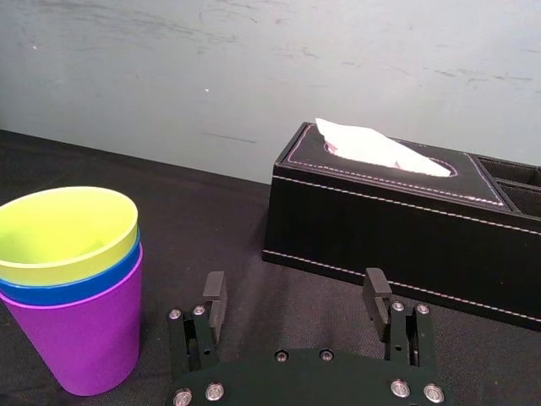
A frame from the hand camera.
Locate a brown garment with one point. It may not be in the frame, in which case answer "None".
None
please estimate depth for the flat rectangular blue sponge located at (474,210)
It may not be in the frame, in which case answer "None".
None
How far back from the lens is the black tissue box located at (397,220)? It may not be in the frame, in which case answer "None".
0.246m.
